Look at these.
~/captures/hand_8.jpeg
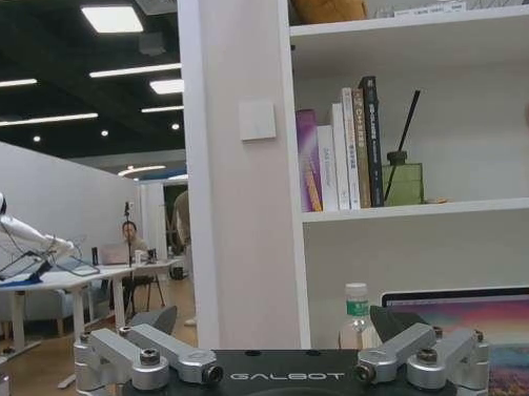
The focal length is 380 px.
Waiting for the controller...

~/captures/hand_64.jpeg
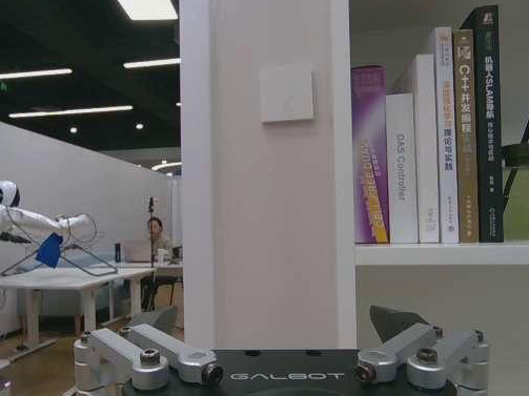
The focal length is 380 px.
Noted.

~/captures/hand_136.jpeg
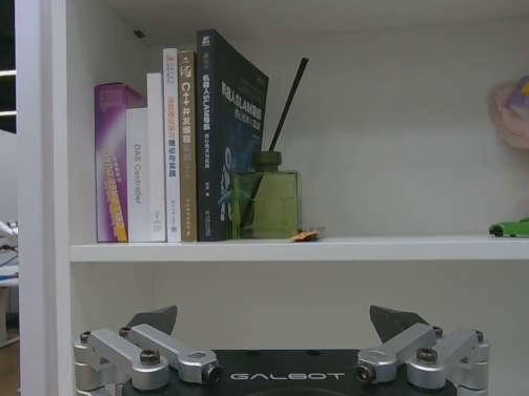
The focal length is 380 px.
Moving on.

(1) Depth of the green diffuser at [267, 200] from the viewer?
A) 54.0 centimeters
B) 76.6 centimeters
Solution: A)
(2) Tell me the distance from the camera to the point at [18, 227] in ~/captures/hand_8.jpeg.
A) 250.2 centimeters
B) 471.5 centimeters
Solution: A)
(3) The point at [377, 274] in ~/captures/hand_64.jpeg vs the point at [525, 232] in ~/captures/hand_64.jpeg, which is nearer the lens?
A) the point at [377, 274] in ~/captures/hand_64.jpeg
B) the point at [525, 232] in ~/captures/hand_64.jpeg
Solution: B)
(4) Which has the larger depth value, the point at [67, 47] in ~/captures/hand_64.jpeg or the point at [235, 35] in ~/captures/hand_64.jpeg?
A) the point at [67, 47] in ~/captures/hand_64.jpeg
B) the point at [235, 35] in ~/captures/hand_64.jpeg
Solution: A)
